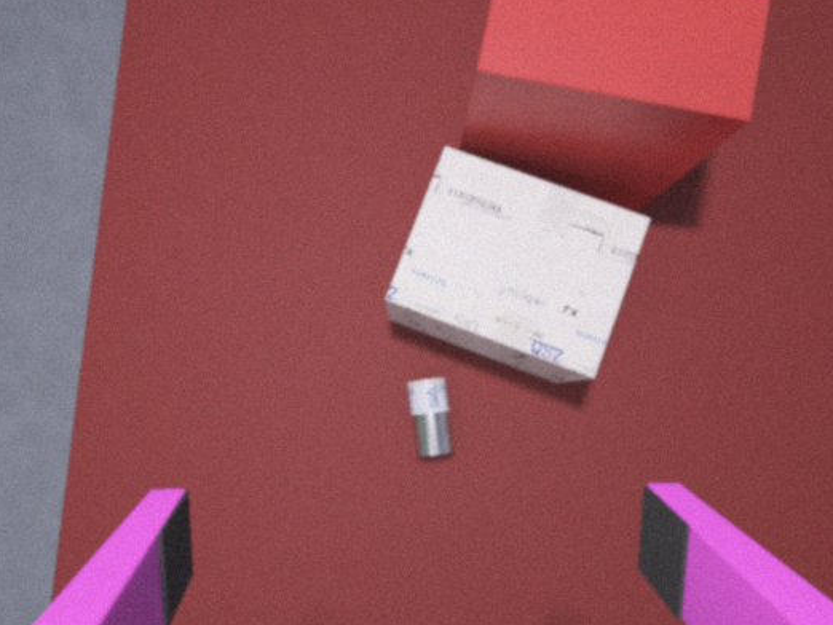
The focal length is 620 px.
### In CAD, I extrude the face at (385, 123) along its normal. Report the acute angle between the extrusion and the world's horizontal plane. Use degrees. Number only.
90

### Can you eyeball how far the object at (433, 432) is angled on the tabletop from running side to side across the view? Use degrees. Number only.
82

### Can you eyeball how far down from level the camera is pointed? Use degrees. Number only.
82

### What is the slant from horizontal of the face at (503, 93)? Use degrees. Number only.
90

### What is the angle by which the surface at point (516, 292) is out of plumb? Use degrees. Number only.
90

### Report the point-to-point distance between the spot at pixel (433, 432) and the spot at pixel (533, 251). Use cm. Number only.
14

